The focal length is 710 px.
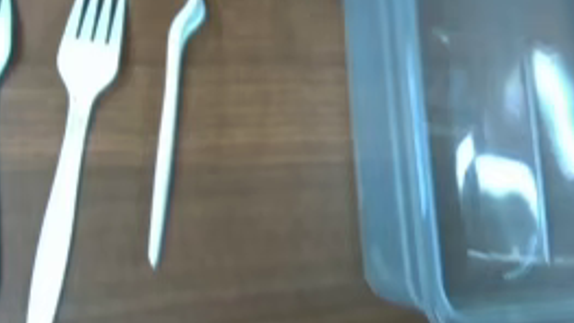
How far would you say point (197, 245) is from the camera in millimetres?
353

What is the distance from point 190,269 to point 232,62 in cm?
10.7

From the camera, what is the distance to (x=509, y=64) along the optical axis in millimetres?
410

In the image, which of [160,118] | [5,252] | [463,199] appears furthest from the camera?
[463,199]

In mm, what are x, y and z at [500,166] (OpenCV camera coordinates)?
(123, 3, 399)

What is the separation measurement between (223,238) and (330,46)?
11.8cm

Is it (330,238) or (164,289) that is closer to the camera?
(164,289)

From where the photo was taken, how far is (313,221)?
14.51 inches

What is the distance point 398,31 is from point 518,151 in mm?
150

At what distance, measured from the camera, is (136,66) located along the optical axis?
1.177 feet

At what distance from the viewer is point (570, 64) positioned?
16.56 inches

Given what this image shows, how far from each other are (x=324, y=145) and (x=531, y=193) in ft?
0.416

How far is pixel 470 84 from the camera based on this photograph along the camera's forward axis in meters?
0.402

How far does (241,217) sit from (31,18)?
0.140 metres

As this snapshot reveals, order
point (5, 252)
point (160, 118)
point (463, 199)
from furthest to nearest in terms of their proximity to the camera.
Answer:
point (463, 199) → point (160, 118) → point (5, 252)

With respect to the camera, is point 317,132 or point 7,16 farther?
point 317,132

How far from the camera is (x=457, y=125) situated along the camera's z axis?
1.298 feet

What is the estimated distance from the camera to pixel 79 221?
342mm

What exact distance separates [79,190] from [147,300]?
0.198 ft

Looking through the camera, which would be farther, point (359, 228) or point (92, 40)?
point (359, 228)

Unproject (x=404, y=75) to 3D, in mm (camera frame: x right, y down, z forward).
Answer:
(49, -35, 286)

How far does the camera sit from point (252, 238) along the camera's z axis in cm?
35.9

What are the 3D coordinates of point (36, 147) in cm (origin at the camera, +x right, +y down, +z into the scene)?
(-11.7, -0.7, 34.2)
